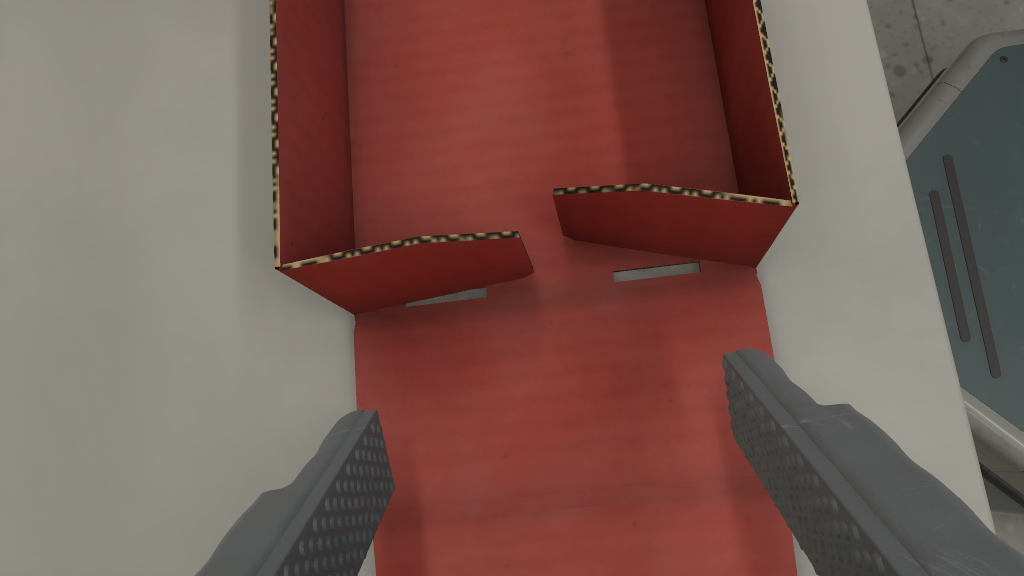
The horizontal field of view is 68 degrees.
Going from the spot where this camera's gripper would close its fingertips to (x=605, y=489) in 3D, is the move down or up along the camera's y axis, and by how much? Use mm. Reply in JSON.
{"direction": "down", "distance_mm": 25}

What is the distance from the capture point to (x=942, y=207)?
829 mm

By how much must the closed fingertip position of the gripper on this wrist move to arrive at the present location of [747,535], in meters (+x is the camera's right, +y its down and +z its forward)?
(0.059, 0.037, 0.020)

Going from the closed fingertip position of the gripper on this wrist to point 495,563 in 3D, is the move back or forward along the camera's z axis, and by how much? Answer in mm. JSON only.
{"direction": "forward", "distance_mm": 26}

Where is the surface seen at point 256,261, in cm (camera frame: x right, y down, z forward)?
(-9.0, -0.9, 26.6)

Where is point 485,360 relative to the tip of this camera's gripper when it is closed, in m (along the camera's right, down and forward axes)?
(-0.020, -0.013, 0.041)

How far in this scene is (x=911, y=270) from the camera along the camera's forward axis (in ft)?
0.784

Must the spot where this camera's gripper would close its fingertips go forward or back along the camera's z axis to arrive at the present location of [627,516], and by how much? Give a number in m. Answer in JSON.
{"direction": "forward", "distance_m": 0.025}

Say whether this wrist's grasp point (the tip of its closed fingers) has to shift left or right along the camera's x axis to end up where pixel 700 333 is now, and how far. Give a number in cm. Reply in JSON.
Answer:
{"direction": "right", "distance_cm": 4.8}

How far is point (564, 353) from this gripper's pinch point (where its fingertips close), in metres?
0.042

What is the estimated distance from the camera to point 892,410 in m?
0.230

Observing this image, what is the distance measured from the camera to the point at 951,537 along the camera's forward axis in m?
0.104

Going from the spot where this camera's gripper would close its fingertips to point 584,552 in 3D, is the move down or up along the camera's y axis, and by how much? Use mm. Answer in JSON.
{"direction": "down", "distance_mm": 44}

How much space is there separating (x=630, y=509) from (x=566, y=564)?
1.00 inches

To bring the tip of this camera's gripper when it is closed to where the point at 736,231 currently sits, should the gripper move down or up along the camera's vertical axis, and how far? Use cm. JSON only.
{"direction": "up", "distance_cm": 5.2}

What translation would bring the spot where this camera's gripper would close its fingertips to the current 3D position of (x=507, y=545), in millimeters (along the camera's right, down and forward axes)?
(-13, 42, 27)

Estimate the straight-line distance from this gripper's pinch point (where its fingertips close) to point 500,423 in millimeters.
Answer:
39

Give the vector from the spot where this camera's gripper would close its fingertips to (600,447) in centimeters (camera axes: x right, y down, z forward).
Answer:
(1.6, 1.3, 3.1)

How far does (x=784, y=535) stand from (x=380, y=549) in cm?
12.2

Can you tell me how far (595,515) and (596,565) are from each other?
0.014m
